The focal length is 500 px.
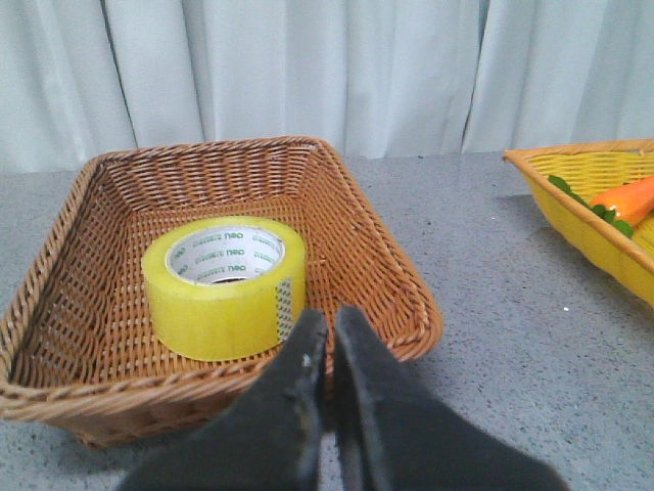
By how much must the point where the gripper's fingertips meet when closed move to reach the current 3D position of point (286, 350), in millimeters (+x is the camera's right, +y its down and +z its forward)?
(-7, -11, -27)

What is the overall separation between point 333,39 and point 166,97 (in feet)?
0.692

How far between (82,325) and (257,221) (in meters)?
0.139

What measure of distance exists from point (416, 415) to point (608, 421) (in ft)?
0.993

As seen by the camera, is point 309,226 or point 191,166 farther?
point 191,166

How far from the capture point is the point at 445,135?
0.679 meters

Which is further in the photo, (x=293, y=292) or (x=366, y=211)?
(x=366, y=211)

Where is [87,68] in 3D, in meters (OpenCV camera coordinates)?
(-0.267, -0.174, 0.565)

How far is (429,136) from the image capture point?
2.218 feet

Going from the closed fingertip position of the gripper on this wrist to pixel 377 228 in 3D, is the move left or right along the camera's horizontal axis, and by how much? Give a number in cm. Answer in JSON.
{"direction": "right", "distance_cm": 3.8}

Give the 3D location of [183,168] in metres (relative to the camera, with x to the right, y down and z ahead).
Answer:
(-0.149, -0.058, 0.520)

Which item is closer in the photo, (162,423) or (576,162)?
(162,423)

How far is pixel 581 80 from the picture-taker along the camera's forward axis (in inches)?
26.73

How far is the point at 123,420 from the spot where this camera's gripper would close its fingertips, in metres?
0.194

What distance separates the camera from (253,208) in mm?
520

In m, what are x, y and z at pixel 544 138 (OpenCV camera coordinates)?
(0.311, -0.124, 0.730)

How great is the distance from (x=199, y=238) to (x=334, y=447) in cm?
29.2

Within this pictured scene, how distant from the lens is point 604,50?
2.171ft

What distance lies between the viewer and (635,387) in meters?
0.333

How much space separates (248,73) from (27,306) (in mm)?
394

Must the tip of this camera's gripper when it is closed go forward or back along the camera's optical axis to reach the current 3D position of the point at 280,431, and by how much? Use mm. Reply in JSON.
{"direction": "back", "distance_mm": 54}

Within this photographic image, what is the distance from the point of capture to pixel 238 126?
2.097 feet

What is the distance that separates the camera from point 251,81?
610mm

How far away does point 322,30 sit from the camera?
0.601m

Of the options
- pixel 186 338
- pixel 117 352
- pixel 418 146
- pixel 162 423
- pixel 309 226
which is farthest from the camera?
pixel 418 146

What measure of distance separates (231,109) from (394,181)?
221 mm

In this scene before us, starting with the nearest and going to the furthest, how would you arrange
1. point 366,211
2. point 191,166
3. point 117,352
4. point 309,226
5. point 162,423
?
point 162,423 < point 117,352 < point 366,211 < point 309,226 < point 191,166
